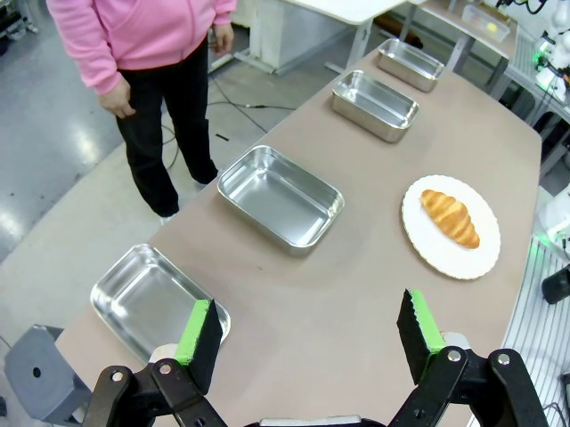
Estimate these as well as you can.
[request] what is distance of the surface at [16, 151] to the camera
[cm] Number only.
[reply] 165.3
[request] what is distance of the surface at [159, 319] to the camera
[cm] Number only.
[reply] 43.7
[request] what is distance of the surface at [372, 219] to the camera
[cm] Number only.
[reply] 55.9
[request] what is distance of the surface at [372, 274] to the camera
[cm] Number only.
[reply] 50.5
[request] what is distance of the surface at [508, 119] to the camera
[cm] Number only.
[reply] 78.4
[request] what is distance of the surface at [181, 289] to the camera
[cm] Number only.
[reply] 46.3
